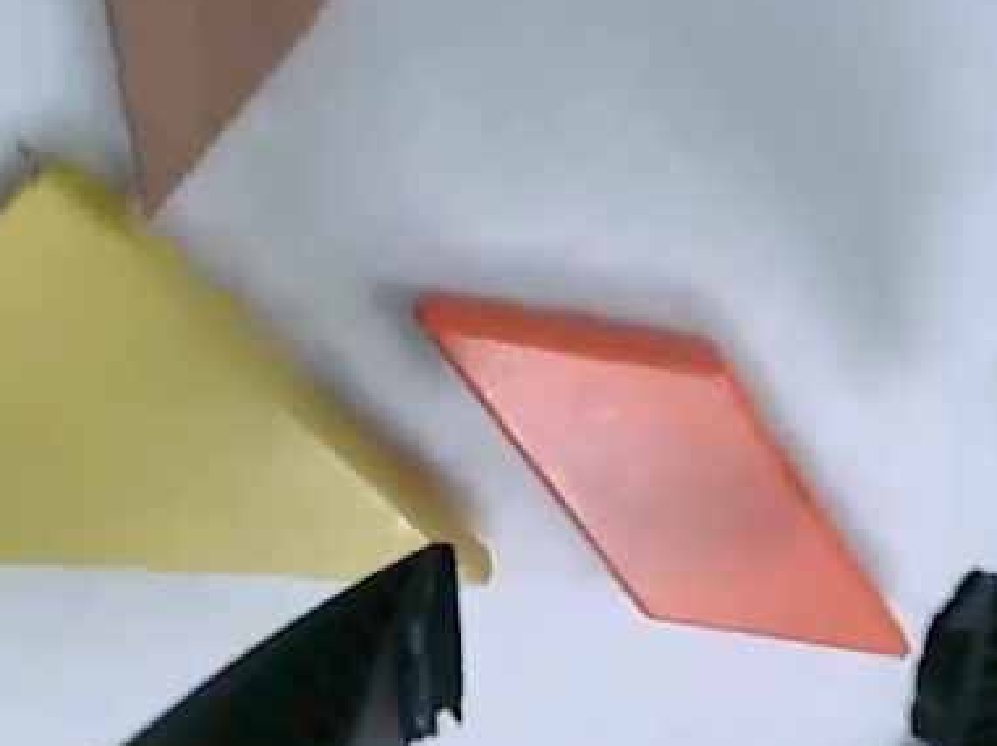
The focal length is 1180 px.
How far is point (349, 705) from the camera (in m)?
0.103
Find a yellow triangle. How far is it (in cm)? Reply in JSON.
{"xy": [77, 430], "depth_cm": 14.4}
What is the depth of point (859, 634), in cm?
17.5
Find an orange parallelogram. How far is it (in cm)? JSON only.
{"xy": [663, 469], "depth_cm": 15.6}
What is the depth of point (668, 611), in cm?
16.9
